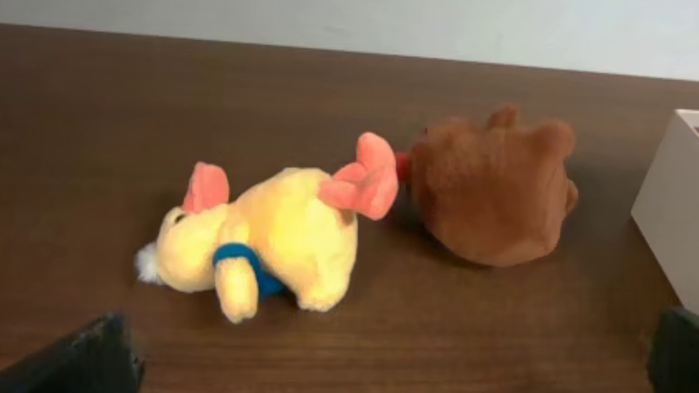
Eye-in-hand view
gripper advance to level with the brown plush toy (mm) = 210
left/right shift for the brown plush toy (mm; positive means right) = 57
